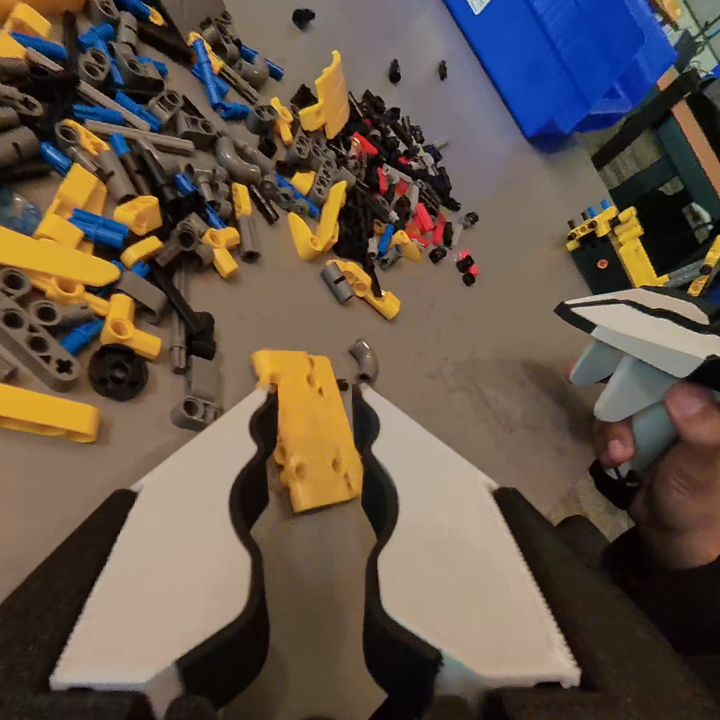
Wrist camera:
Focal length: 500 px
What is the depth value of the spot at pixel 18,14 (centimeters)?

16.7

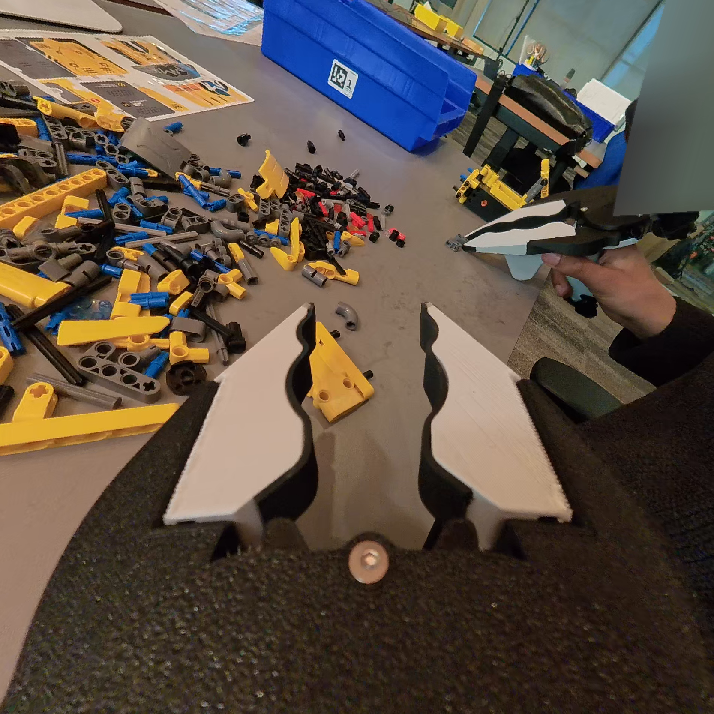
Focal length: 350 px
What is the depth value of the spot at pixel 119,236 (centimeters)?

18.9

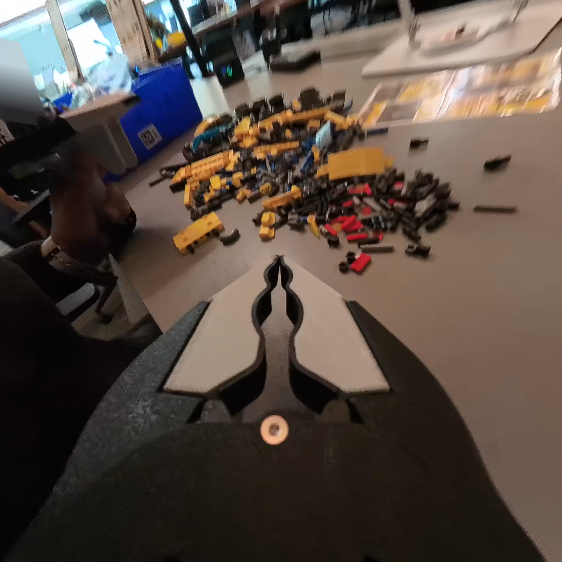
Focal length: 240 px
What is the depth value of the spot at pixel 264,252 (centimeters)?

22.1

